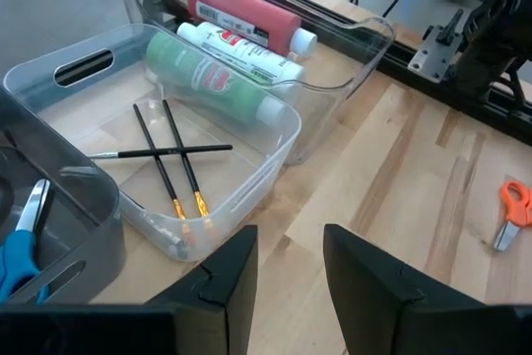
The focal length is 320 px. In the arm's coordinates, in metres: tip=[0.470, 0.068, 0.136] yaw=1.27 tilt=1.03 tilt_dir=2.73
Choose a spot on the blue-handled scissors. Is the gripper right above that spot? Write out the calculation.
Blue-handled scissors: at (10, 262)
Going straight down, the gripper lands at: (241, 338)
Offset right in the image ~ -0.159 m
Offset up in the image ~ 0.036 m
Image right, in the arm's axes = (cos(yaw), sin(yaw)) = (cos(1.27), sin(1.27)) = (0.296, 0.955)
Image up, in the arm's axes = (-sin(yaw), cos(yaw)) = (-0.955, 0.296)
Move = offset right * image right + offset up * image up = -0.159 * (0.296, 0.955) + 0.036 * (-0.955, 0.296) = (-0.081, -0.141) m
New position = tip + move = (0.470, 0.068) + (-0.081, -0.141) = (0.389, -0.073) m
Length of the move = sqrt((-0.081)**2 + (-0.141)**2) = 0.163 m
Lined up (within 0.02 m)? 0.163 >= 0.02, so no
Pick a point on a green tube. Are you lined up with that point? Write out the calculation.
Green tube: at (187, 69)
Going straight down, the gripper lands at: (241, 338)
Offset right in the image ~ -0.072 m
Offset up in the image ~ 0.247 m
Image right, in the arm's axes = (cos(yaw), sin(yaw)) = (cos(1.27), sin(1.27)) = (0.296, 0.955)
Image up, in the arm's axes = (-sin(yaw), cos(yaw)) = (-0.955, 0.296)
Move = offset right * image right + offset up * image up = -0.072 * (0.296, 0.955) + 0.247 * (-0.955, 0.296) = (-0.257, 0.004) m
New position = tip + move = (0.470, 0.068) + (-0.257, 0.004) = (0.213, 0.072) m
Length of the move = sqrt((-0.257)**2 + 0.004**2) = 0.257 m
Lined up (within 0.02 m)? 0.257 >= 0.02, so no
